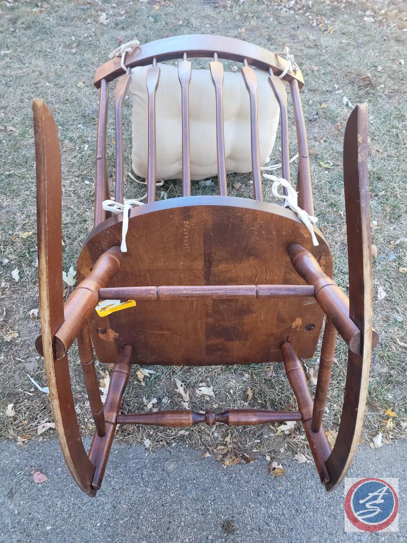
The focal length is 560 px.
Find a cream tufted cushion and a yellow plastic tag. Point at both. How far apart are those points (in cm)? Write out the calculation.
Cream tufted cushion: at (201, 123), depth ≈ 150.4 cm
Yellow plastic tag: at (112, 306), depth ≈ 99.6 cm
Difference in the image plane ≈ 48.9 cm
Depth difference = 150.4 − 99.6 = 50.8 cm
Distance = √(difference in the image plane² + depth difference²) = √(48.9² + 50.8²) = 70.5 cm
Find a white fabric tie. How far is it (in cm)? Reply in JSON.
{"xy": [293, 203], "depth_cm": 97.4}
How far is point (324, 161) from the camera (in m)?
1.881
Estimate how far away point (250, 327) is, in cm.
114.7
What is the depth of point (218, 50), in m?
1.291
